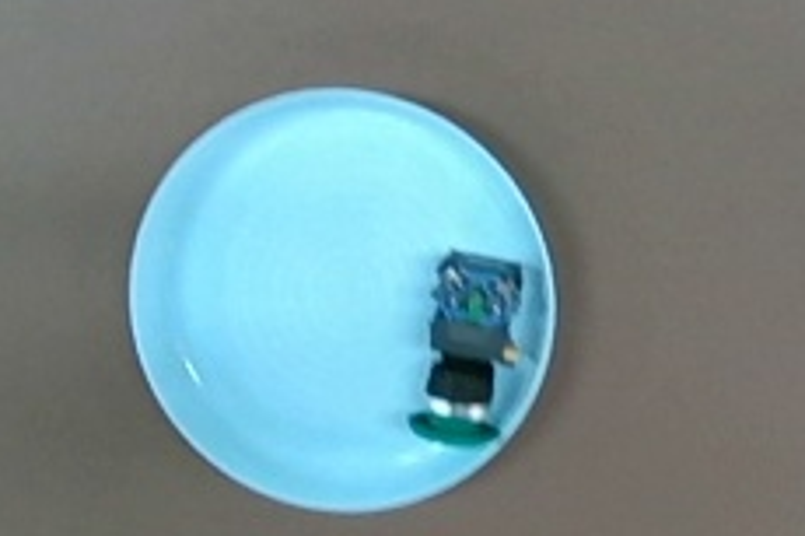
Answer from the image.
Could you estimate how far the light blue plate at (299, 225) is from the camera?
about 59.4 cm
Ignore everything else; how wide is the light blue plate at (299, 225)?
about 18.3 cm
